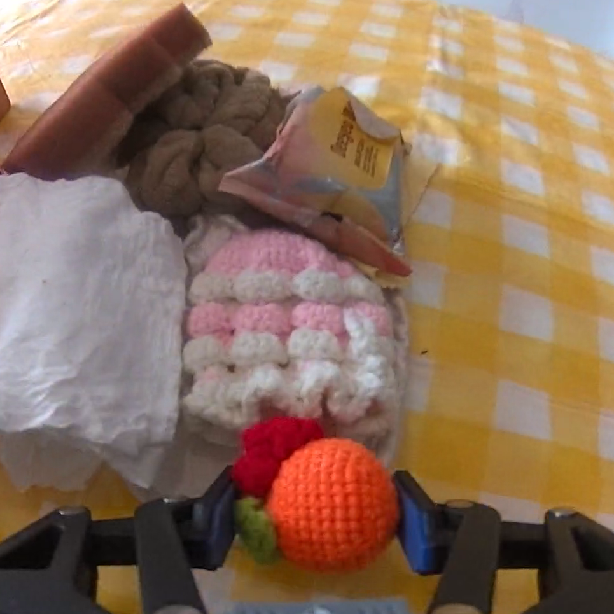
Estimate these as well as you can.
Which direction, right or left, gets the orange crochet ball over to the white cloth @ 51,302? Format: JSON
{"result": "left"}
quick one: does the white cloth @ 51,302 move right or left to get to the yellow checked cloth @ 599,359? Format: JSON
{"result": "right"}
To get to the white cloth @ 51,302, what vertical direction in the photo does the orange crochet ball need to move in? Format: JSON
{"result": "up"}
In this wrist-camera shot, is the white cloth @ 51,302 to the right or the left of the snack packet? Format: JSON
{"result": "left"}
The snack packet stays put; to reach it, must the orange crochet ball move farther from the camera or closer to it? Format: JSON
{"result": "farther"}
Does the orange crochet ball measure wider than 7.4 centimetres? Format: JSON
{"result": false}
